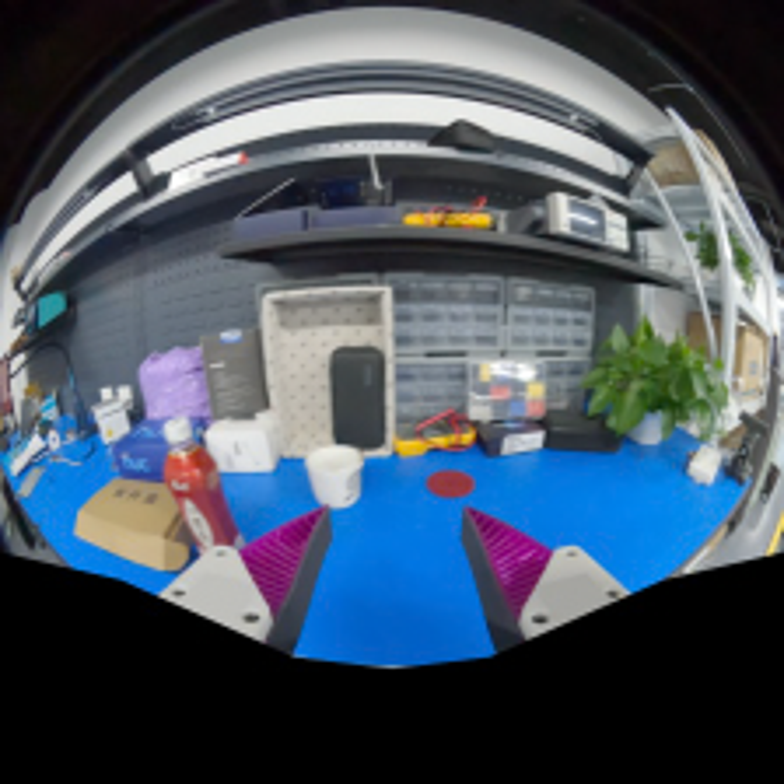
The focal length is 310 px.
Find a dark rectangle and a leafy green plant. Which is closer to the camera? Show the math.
Dark rectangle: pixel (358, 393), depth ≈ 61.1 cm
Leafy green plant: pixel (649, 376), depth ≈ 49.0 cm
Depths: 49.0 < 61.1
Answer: leafy green plant
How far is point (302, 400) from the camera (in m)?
0.688
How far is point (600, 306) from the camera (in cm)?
81.6
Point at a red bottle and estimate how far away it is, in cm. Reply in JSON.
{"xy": [190, 484], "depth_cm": 25.8}
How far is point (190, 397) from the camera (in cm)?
60.8
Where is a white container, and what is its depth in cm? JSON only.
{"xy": [243, 446], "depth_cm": 56.7}
